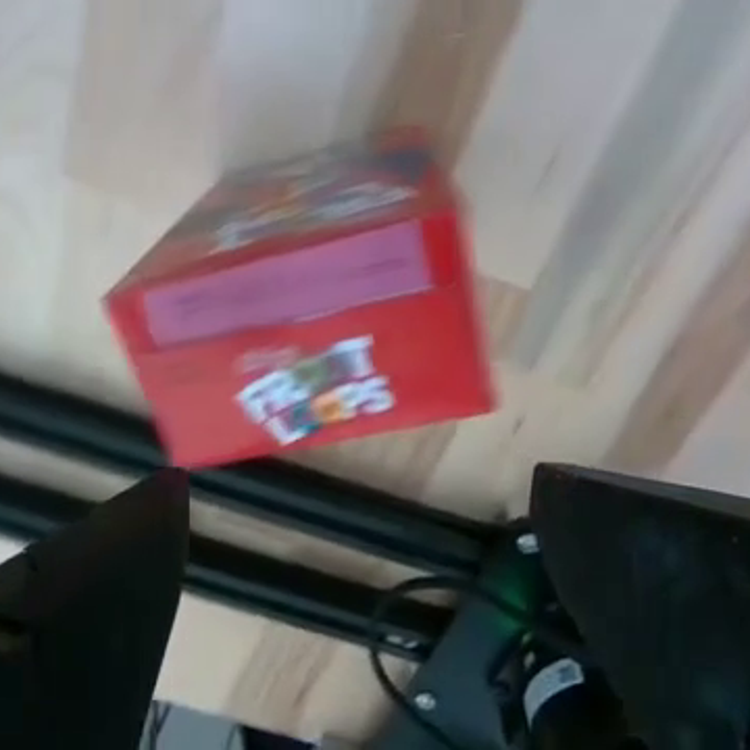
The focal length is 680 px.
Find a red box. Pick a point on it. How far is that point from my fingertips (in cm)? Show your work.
Where the fingertips would meet: at (358, 499), depth ≈ 11.0 cm
Red box: at (292, 309), depth ≈ 12.5 cm
Forward = object depth - fingertip depth = 12.5 - 11.0 = 1.5 cm
Right of the fingertips ≈ -1.1 cm
Down from the fingertips ≈ -3.2 cm
Distance = sqrt(forward^2 + right^2 + down^2) = sqrt(1.5^2 + (-1.1)^2 + (-3.2)^2) = 3.7 cm
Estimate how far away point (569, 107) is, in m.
0.212
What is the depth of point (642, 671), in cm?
7.8
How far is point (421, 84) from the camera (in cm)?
21.4
